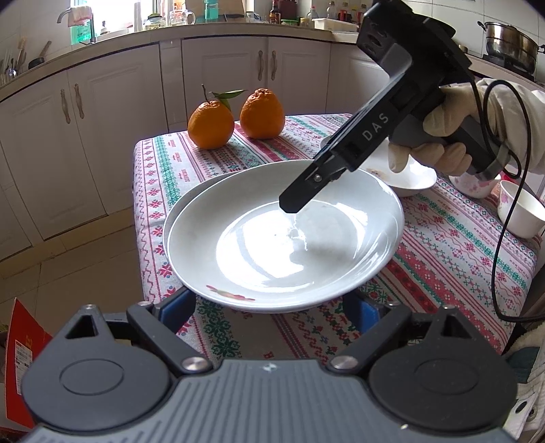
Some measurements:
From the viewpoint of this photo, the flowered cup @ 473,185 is 303 millimetres away.
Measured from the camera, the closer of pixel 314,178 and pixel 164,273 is pixel 314,178.
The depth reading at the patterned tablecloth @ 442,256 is 226 millimetres.
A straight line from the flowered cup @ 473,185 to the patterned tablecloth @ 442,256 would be 186 millimetres long.
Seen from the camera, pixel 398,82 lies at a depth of 128 millimetres.
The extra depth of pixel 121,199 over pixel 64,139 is 297 millimetres.
